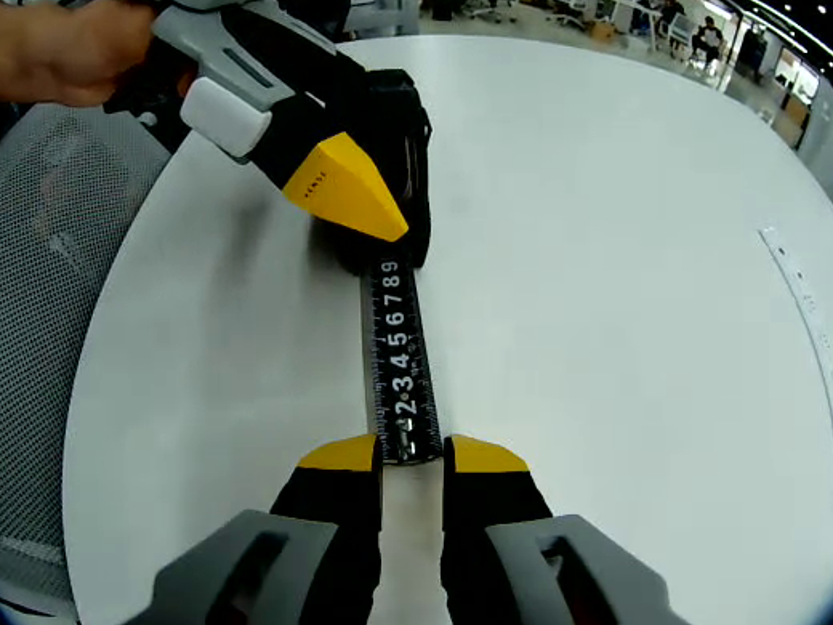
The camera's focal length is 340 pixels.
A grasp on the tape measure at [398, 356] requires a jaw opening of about 2.2 cm.
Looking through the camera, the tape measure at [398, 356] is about 12.7 cm away.
